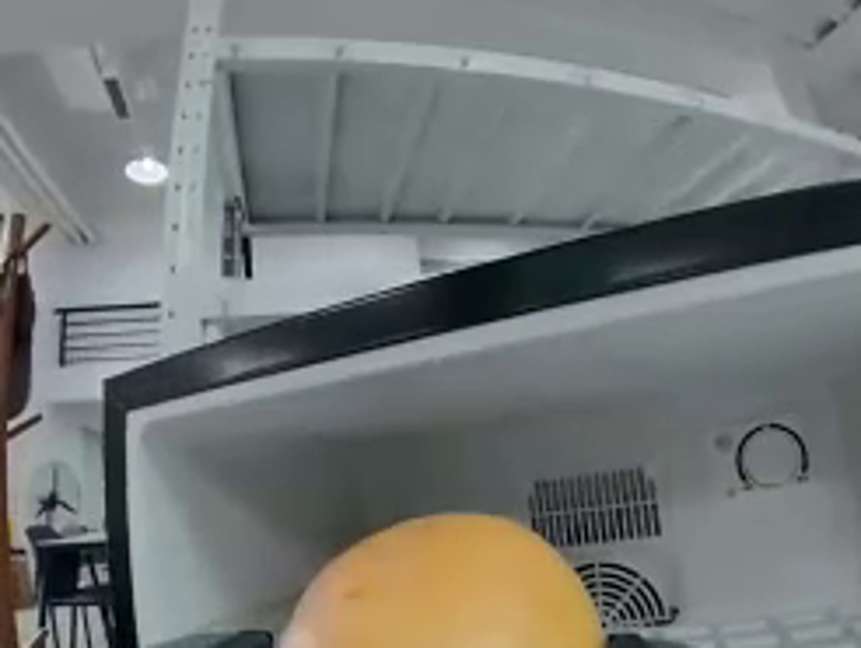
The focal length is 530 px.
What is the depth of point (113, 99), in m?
4.048
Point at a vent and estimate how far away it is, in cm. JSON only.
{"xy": [568, 509], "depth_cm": 35.2}
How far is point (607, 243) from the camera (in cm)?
16.0
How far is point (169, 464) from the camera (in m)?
0.250
